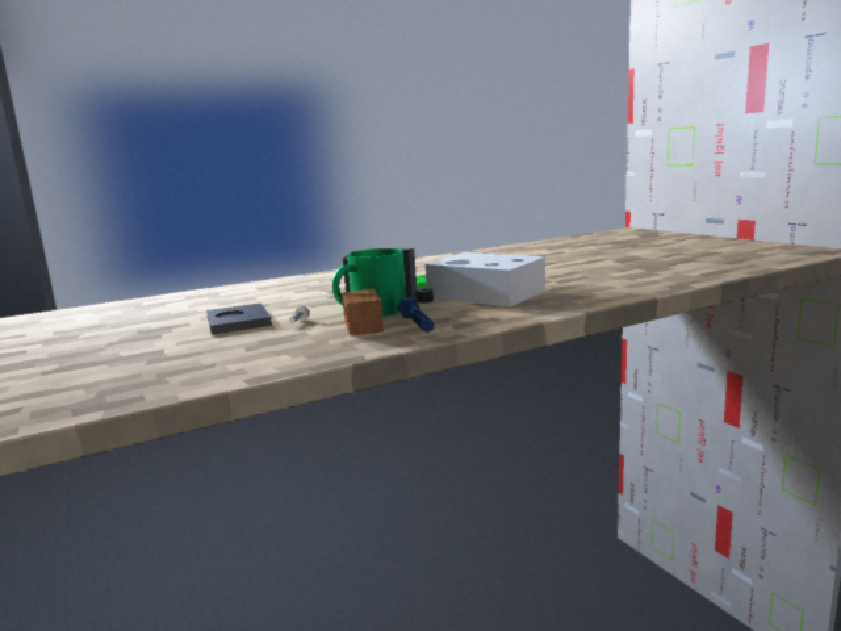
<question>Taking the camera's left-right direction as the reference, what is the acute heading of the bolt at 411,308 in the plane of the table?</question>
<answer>Around 75 deg</answer>
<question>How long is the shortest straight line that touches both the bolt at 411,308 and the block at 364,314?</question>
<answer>Around 27 mm</answer>
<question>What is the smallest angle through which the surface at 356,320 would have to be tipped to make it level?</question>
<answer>Around 90 deg</answer>
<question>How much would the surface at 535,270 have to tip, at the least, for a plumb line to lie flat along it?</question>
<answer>Around 1 deg</answer>
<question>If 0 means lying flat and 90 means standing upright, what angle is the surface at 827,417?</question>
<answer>Around 90 deg</answer>
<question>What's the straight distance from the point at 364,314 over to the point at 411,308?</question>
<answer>Around 65 mm</answer>
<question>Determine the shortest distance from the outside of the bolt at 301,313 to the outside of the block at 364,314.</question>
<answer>Around 50 mm</answer>
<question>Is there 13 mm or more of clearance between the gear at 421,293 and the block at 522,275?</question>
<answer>No</answer>
